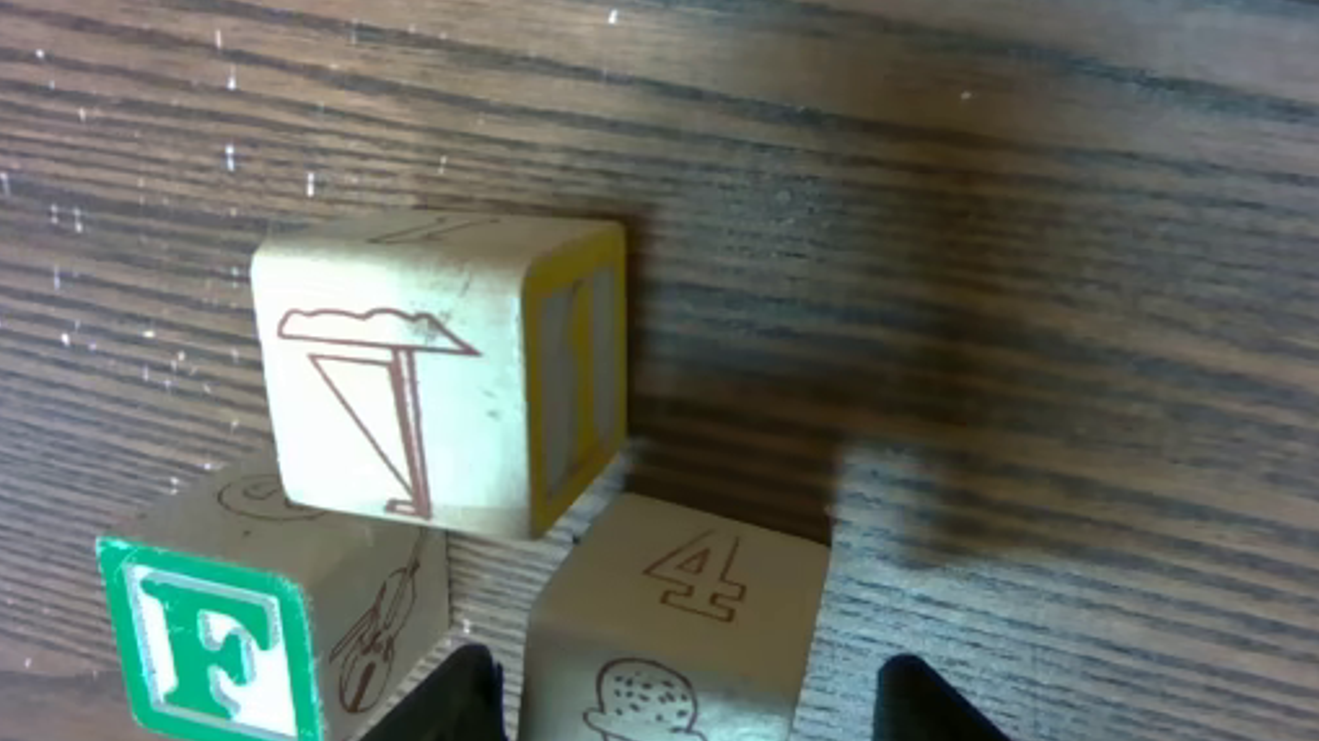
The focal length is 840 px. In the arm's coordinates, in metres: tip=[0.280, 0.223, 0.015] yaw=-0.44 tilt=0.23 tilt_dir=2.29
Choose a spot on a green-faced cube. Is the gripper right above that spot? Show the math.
Green-faced cube: at (278, 597)
Where the gripper would land: (708, 696)
Error right in the picture: about -0.050 m
Error up in the picture: about 0.008 m
Picture right, in the arm's axes = (cos(yaw), sin(yaw)) = (cos(-0.44), sin(-0.44)) = (0.905, -0.426)
Picture up, in the arm's axes = (-sin(yaw), cos(yaw)) = (0.426, 0.905)
Move = error right * picture right + error up * picture up = -0.050 * (0.905, -0.426) + 0.008 * (0.426, 0.905) = (-0.042, 0.029) m
New position = tip + move = (0.280, 0.223) + (-0.042, 0.029) = (0.238, 0.252) m
Distance to move = sqrt((-0.042)^2 + 0.029^2) = 0.051 m
Lined up (within 0.02 m)? 0.051 >= 0.02, so no
